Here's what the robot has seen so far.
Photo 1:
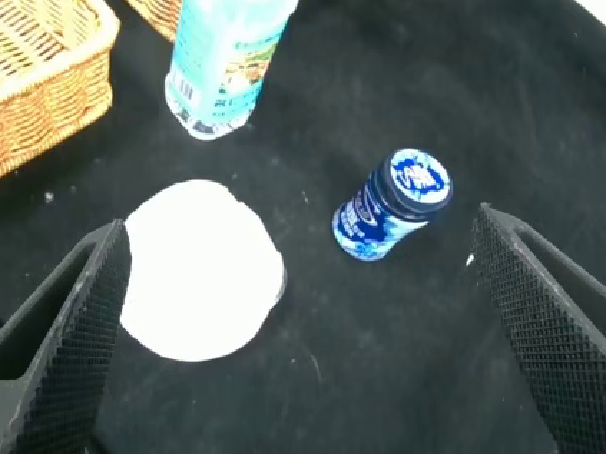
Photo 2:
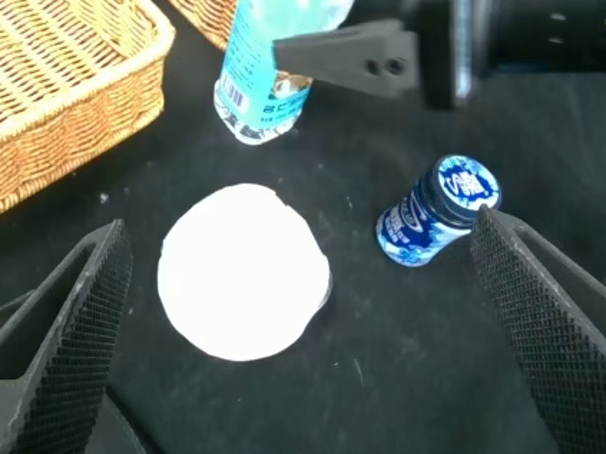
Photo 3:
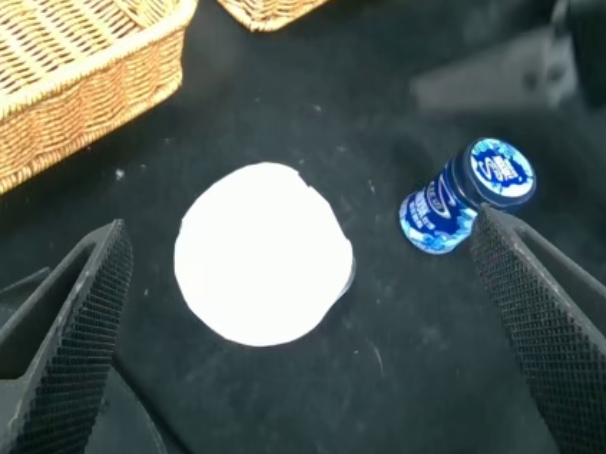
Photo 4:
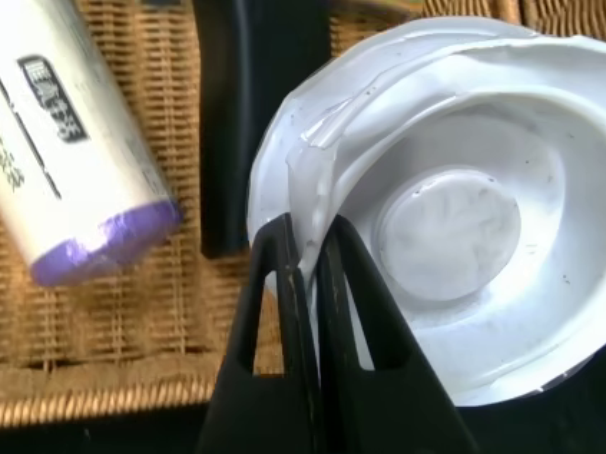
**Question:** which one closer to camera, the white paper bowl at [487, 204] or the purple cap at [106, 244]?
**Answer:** the white paper bowl

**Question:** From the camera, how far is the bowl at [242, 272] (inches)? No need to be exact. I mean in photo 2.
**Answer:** 11 in

